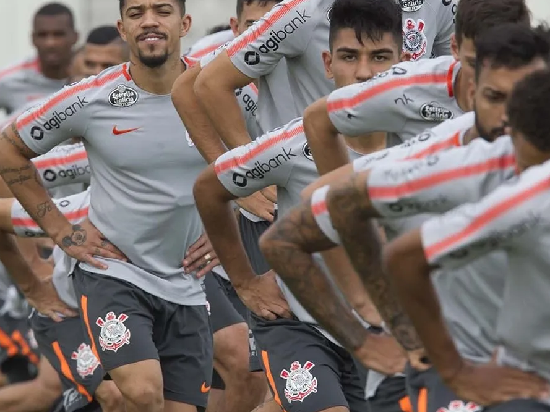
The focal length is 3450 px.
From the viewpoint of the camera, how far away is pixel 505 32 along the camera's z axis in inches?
373

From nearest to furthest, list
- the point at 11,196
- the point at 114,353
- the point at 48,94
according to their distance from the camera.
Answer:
1. the point at 114,353
2. the point at 11,196
3. the point at 48,94

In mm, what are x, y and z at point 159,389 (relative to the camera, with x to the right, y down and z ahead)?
(-450, 718, 13471)

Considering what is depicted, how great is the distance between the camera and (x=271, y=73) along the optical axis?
14.3 m

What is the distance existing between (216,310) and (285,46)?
3.13 m

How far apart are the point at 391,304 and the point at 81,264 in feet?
15.8

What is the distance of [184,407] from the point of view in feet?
46.9

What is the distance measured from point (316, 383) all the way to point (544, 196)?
3.93m

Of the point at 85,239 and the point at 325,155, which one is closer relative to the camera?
the point at 325,155

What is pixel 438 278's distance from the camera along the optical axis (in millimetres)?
9772

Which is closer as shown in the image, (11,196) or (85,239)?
(85,239)

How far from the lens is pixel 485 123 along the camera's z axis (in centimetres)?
947

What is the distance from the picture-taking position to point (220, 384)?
56.7 feet

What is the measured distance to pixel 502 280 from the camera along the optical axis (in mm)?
9428

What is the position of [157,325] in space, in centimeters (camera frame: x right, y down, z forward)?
(-49, 50, 1436)

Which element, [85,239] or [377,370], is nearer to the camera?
[377,370]

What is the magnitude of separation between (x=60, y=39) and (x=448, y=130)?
1507 cm

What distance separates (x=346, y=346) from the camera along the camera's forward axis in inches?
412

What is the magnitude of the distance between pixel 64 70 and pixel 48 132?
10.6 metres

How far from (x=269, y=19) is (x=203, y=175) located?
1.51 m

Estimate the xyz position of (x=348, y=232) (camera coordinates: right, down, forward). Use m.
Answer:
(0.20, 0.07, 9.56)

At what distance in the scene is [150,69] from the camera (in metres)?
14.5

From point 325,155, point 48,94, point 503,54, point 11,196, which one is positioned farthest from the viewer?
point 48,94
